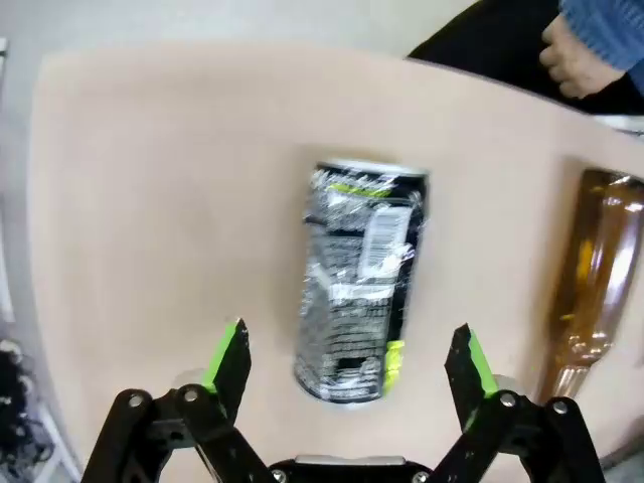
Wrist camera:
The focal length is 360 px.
### Between the spot at pixel x=246, y=87 and the spot at pixel x=252, y=351, what's closest to the camera? Tell me briefly.
Going with the spot at pixel x=246, y=87.

### What's the distance to the spot at pixel x=411, y=89 from the camera position? Tell me briefly.
Estimated at 0.178 m.

### How far back from the lens is the spot at pixel x=619, y=259? Tell me briefly.
About 0.191 m from the camera.

### need distance the spot at pixel x=217, y=446 to the spot at pixel x=252, y=351
Tell me briefly.
roughly 0.118 m

